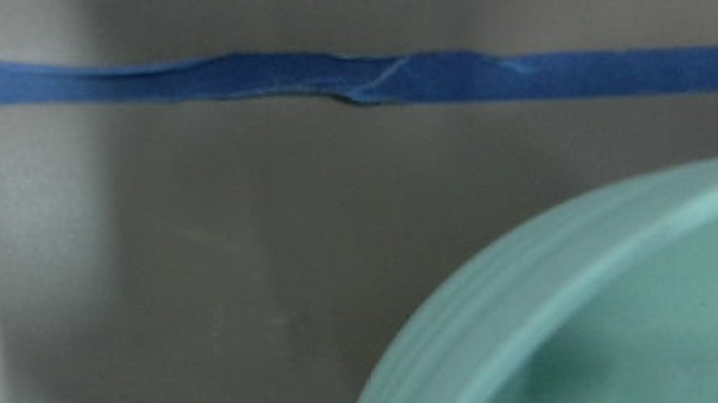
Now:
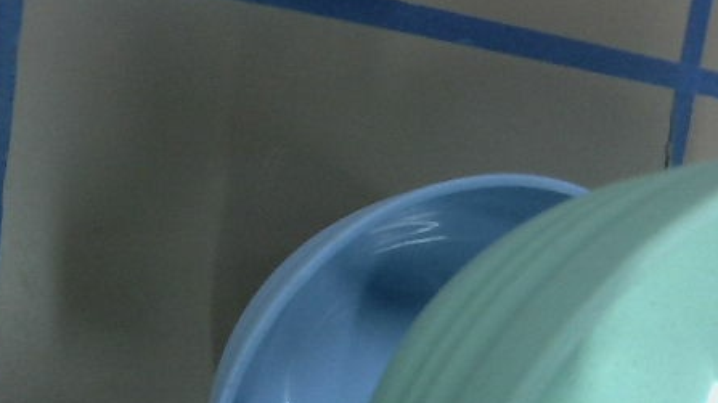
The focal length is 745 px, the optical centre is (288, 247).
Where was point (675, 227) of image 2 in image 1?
moved
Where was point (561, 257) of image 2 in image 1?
moved
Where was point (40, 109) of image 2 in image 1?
out of view
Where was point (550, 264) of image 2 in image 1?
moved
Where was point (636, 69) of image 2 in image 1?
out of view
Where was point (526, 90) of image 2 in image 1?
out of view
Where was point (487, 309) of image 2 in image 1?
moved
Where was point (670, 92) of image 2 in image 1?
out of view
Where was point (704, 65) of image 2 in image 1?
out of view
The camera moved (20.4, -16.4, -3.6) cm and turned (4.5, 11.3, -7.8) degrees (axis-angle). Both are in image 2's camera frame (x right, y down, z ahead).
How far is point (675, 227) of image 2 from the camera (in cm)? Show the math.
Match in image 1: it moved, so can't triangulate
Estimated depth ≈ 10.6 cm
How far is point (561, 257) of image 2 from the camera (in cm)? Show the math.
Match in image 1: it moved, so can't triangulate
Estimated depth ≈ 11.4 cm
